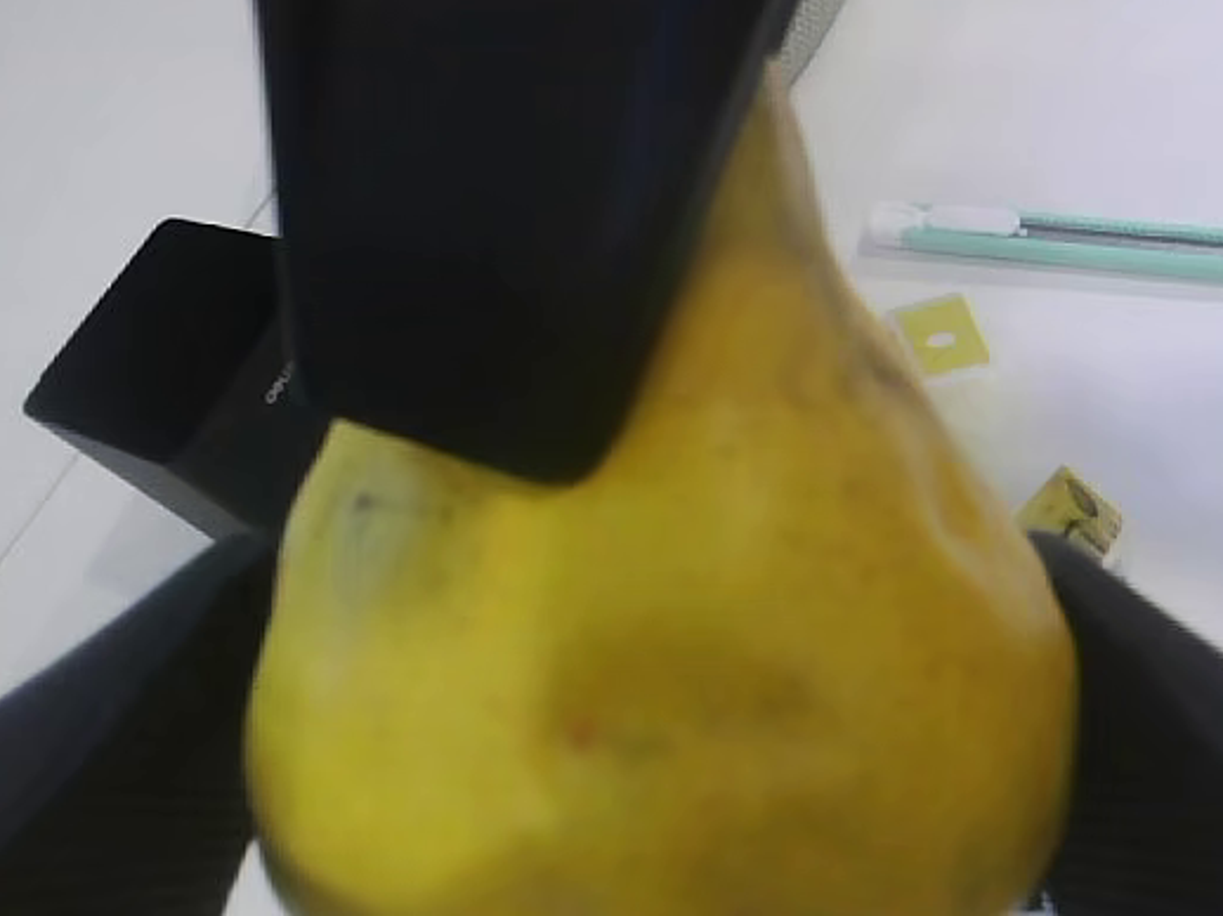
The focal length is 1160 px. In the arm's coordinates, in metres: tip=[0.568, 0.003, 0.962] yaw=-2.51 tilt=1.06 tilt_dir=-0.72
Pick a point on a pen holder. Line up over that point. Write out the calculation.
Pen holder: pixel (175, 376)
Spot straight below the gripper: (634, 617)
Offset right in the picture ≈ -0.176 m
Offset up in the picture ≈ 0.137 m
Picture right, in the arm's axes = (cos(yaw), sin(yaw)) = (cos(-2.51), sin(-2.51)) = (-0.807, -0.590)
Picture up, in the arm's axes = (-sin(yaw), cos(yaw)) = (0.590, -0.807)
Move = offset right × picture right + offset up × picture up = -0.176 × (-0.807, -0.590) + 0.137 × (0.590, -0.807) = (0.223, -0.007) m
New position = tip + move = (0.568, 0.003) + (0.223, -0.007) = (0.791, -0.004) m
Length of the move = √(0.223² + (-0.007)²) = 0.223 m
Lined up before moving (within 0.02 m)? 0.223 ≥ 0.02, so no
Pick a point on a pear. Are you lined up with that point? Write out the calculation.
Pear: pixel (659, 681)
Spot straight below the gripper: (634, 617)
Offset right in the picture ≈ 0.015 m
Offset up in the picture ≈ -0.021 m
Picture right, in the arm's axes = (cos(yaw), sin(yaw)) = (cos(-2.51), sin(-2.51)) = (-0.807, -0.590)
Picture up, in the arm's axes = (-sin(yaw), cos(yaw)) = (0.590, -0.807)
Move = offset right × picture right + offset up × picture up = 0.015 × (-0.807, -0.590) + (-0.021) × (0.590, -0.807) = (-0.024, 0.008) m
New position = tip + move = (0.568, 0.003) + (-0.024, 0.008) = (0.544, 0.011) m
Length of the move = √((-0.024)² + 0.008²) = 0.025 m
Lined up (within 0.02 m)? 0.025 ≥ 0.02, so no
